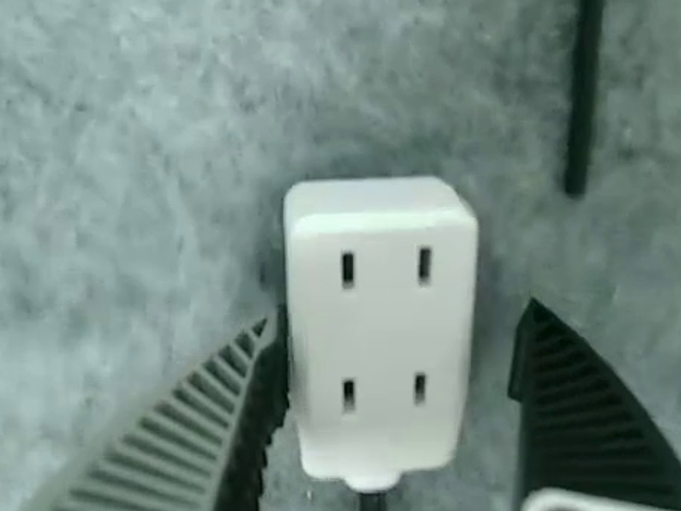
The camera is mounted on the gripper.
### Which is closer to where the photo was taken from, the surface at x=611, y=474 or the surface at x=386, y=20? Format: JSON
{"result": "surface at x=611, y=474"}

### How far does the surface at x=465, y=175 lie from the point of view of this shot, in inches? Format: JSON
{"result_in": 4.9}

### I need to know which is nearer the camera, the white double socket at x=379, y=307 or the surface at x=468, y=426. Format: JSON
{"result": "white double socket at x=379, y=307"}

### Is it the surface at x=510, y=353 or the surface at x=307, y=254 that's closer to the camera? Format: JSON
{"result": "surface at x=307, y=254"}

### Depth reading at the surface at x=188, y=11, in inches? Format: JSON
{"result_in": 4.4}

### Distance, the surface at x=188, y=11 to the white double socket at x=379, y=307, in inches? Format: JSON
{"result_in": 2.3}

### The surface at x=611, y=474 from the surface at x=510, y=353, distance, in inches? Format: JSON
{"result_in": 2.1}

